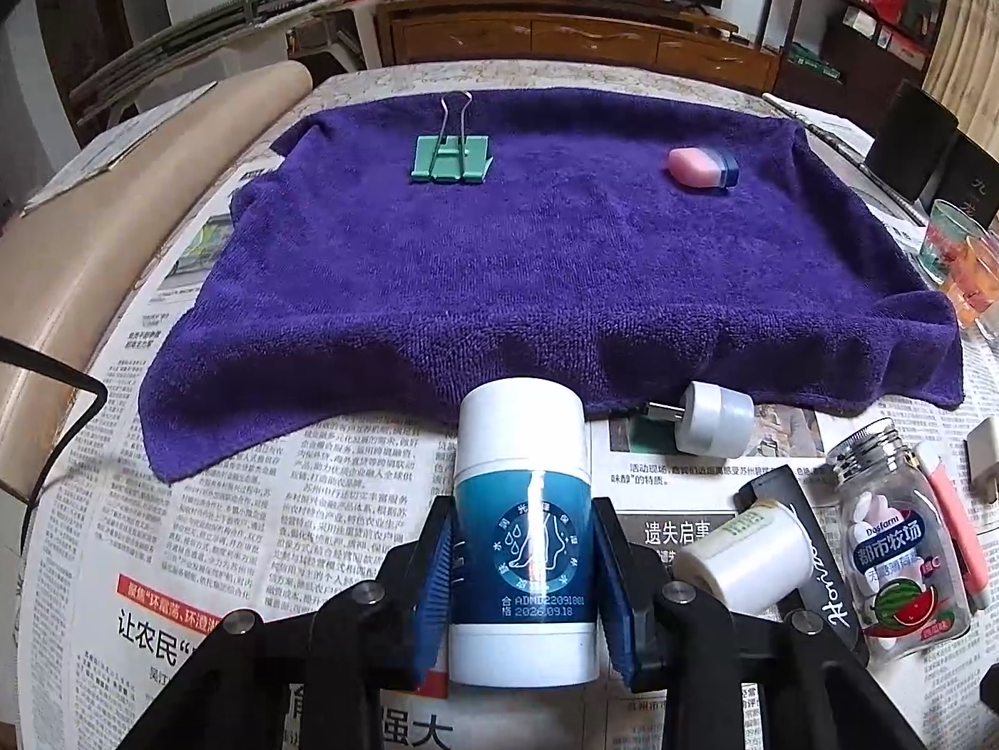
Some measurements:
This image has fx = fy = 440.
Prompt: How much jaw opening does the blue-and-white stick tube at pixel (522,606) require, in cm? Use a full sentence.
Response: For the blue-and-white stick tube at pixel (522,606), the width is 3.1 centimeters.

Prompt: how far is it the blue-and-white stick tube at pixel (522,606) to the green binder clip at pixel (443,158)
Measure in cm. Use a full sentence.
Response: From the blue-and-white stick tube at pixel (522,606) to the green binder clip at pixel (443,158) it is 21.5 centimeters.

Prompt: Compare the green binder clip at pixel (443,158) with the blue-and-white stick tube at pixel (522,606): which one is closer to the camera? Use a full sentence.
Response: Measured from the camera, the closer of the green binder clip at pixel (443,158) and the blue-and-white stick tube at pixel (522,606) is the blue-and-white stick tube.

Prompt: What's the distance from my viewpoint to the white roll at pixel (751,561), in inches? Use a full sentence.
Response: The distance between the lens and the white roll at pixel (751,561) is 3.6 inches.

